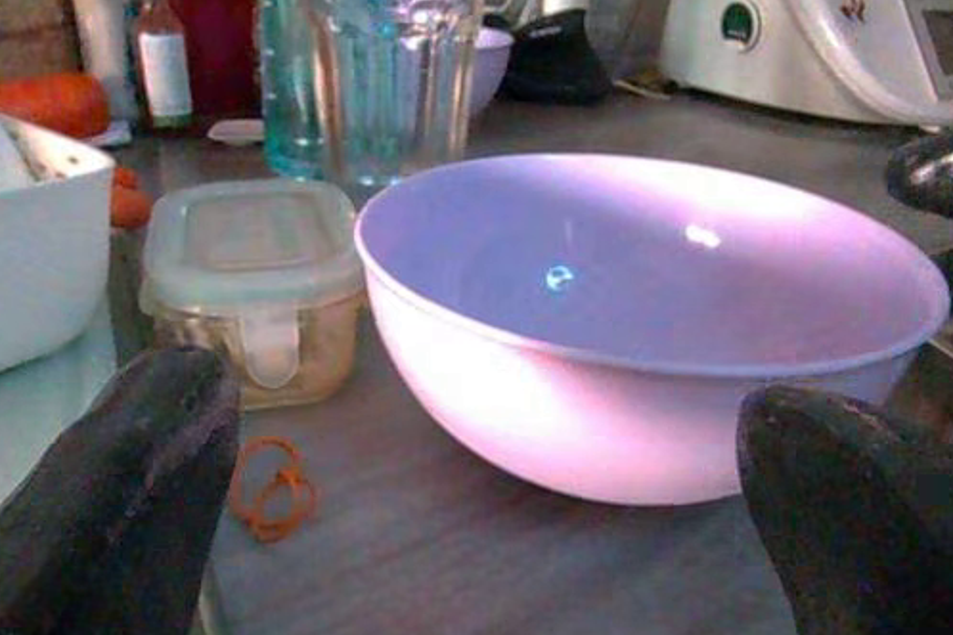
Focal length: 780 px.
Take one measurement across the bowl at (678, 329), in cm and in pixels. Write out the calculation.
Actual size ~ 12.3 cm
Opposite edges: (379, 329), (936, 329)
Size in the image = 936 - 379 = 557 px
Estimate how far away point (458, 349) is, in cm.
16.9
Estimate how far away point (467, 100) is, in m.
0.342
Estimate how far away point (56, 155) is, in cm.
24.4
